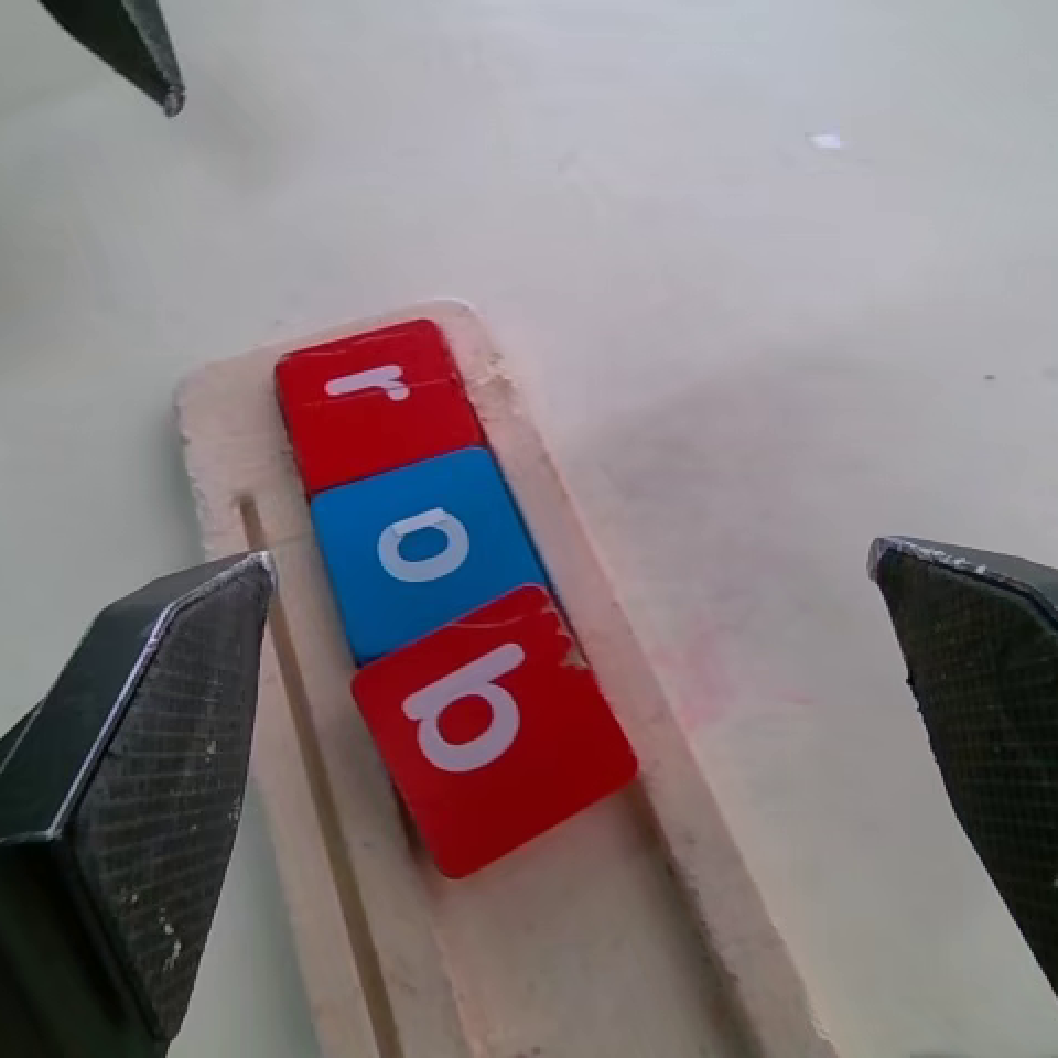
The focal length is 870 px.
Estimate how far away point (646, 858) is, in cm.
12.0
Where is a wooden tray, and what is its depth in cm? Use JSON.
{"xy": [512, 929], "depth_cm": 11.6}
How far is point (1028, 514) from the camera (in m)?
0.15
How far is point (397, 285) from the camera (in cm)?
18.1
